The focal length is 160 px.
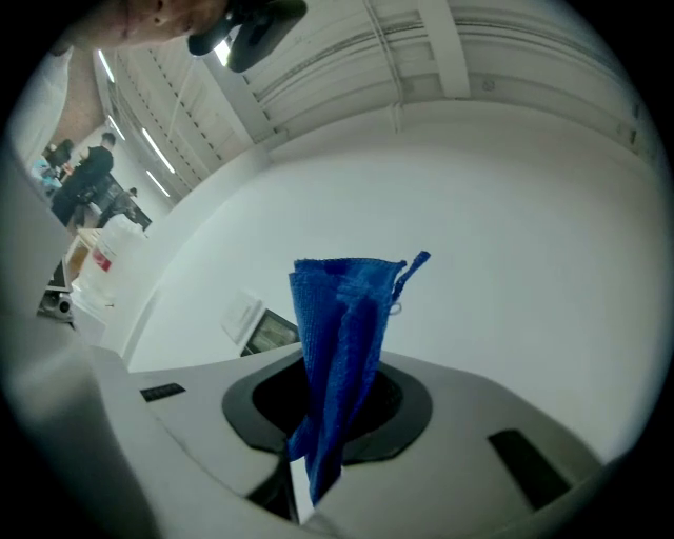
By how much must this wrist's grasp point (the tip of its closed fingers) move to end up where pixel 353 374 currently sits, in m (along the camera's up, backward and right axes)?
(0.002, 0.040, 0.014)

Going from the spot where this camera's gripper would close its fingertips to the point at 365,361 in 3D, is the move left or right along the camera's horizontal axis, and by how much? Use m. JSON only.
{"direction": "right", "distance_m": 0.020}

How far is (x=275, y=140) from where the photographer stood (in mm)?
1302

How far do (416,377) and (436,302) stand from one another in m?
0.119

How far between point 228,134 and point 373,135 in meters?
2.199

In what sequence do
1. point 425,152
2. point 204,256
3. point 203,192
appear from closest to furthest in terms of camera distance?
point 425,152
point 204,256
point 203,192

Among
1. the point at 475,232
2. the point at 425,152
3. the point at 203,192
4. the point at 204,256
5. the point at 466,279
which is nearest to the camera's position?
the point at 466,279

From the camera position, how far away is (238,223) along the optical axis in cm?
57.3

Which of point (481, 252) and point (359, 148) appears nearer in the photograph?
point (481, 252)

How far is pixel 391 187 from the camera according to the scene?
344 millimetres

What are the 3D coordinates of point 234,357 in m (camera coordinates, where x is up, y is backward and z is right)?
(-0.145, -0.209, -0.165)

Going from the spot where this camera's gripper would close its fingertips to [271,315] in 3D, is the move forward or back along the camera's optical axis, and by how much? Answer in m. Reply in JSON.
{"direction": "forward", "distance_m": 0.115}

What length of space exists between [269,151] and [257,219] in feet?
4.236

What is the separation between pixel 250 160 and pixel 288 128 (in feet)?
1.906

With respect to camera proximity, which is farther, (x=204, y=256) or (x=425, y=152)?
(x=204, y=256)

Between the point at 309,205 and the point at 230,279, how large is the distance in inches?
11.28

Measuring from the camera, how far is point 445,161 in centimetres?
34.9

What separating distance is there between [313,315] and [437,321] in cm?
14.1

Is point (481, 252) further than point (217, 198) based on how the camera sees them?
No

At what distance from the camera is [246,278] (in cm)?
32.6

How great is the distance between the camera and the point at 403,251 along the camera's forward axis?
0.220 metres

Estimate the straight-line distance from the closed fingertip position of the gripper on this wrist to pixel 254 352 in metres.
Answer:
0.155

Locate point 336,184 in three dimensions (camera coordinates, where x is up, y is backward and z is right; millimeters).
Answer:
(252, -455, -3)

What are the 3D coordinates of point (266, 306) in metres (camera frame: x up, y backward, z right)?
(-0.067, -0.251, -0.119)

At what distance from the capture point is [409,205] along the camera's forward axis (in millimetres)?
280

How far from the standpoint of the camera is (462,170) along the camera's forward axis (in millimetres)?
301

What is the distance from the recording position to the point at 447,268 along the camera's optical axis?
0.579ft
